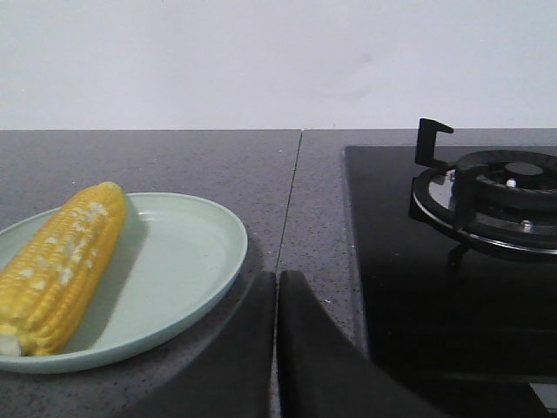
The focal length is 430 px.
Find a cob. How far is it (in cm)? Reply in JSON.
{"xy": [49, 282], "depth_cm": 24.0}
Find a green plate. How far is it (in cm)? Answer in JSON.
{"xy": [178, 256], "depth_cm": 31.5}
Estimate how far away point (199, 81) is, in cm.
64.5
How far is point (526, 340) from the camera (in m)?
0.23
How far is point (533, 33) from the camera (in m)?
0.57
